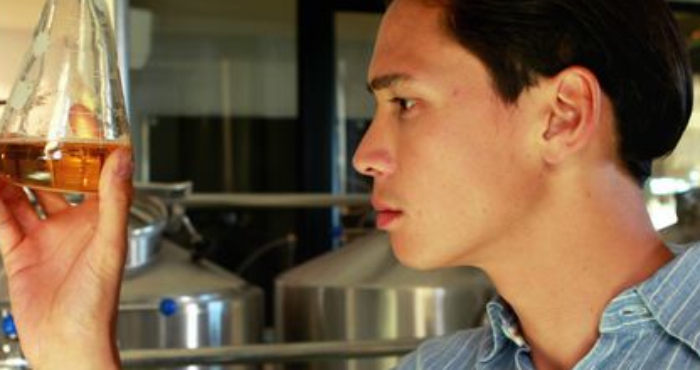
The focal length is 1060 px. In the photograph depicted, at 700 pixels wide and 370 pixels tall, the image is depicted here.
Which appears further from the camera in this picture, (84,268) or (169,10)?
(169,10)

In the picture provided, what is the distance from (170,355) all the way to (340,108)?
108 inches

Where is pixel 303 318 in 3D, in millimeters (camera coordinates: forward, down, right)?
(2237, 282, -98)

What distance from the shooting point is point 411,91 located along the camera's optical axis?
84 centimetres

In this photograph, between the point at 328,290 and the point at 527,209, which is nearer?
the point at 527,209

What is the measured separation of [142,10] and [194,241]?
2.20 metres

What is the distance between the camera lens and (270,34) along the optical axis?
4.27 m

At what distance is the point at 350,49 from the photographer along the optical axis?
13.9ft

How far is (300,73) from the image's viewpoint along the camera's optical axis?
13.4 ft

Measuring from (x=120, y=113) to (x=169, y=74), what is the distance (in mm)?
3431

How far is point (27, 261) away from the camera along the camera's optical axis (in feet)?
2.85

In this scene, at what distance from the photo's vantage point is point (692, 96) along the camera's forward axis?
0.89 meters

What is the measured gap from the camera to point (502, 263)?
855mm

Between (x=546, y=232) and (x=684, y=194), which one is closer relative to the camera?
(x=546, y=232)

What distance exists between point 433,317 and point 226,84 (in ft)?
7.68

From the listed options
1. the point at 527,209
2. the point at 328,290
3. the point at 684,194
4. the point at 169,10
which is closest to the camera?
the point at 527,209

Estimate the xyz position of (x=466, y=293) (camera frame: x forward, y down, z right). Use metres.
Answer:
(2.11, 0.21, 0.23)

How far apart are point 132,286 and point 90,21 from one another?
1.00 meters

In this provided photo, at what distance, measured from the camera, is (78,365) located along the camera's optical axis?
0.84 metres

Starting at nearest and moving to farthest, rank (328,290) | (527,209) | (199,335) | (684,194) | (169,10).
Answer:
(527,209)
(199,335)
(328,290)
(684,194)
(169,10)

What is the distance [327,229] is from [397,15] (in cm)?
316

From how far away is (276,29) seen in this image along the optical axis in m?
4.27

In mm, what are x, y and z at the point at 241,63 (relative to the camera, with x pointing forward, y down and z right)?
(4265, -493, -438)
